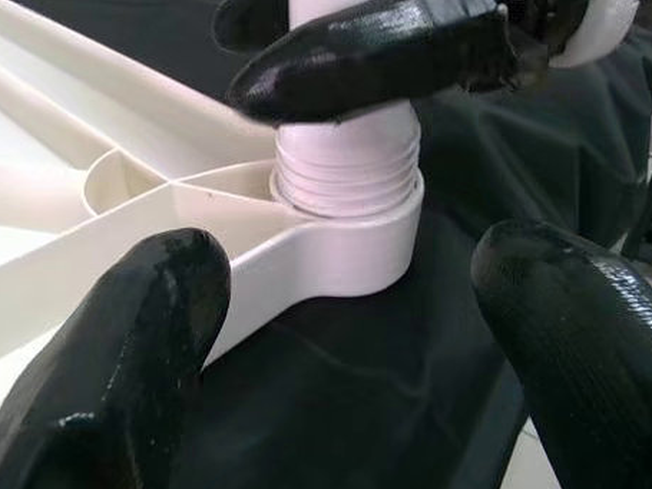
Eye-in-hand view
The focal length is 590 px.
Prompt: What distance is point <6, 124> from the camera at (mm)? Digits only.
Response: 296

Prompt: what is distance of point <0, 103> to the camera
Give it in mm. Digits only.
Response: 305

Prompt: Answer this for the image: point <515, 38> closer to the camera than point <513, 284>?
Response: Nope

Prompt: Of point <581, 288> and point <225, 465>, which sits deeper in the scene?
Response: point <225, 465>

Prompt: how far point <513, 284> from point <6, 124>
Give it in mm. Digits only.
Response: 296

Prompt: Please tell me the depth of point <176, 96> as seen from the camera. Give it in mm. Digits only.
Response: 259

